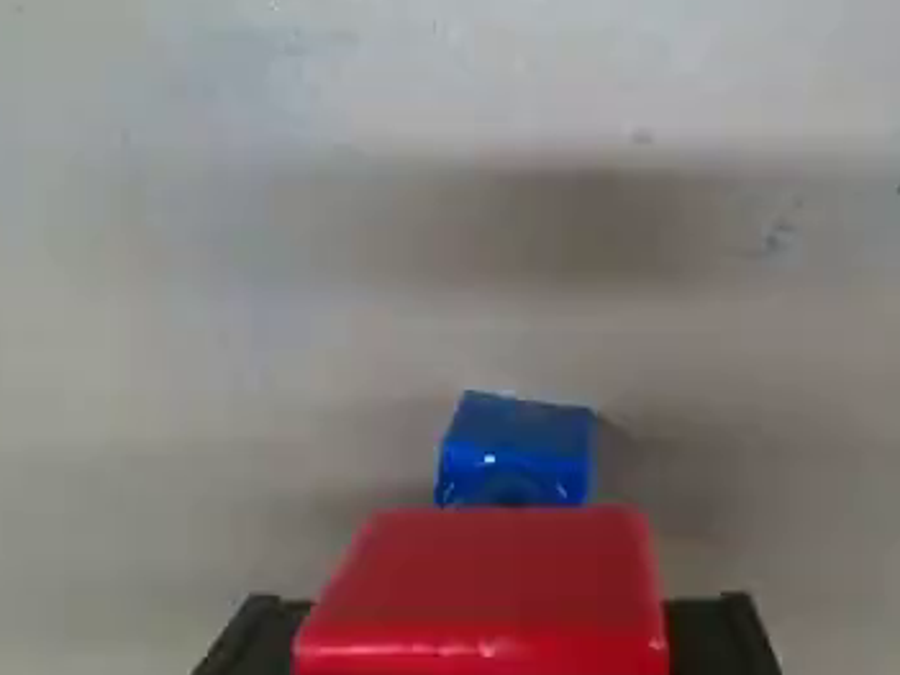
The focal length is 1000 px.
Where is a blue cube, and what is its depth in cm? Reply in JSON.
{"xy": [514, 450], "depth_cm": 20.6}
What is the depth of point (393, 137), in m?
0.220
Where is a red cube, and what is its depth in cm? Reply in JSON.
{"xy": [480, 655], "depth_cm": 11.7}
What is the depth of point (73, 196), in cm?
22.3
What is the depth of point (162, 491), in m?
0.237
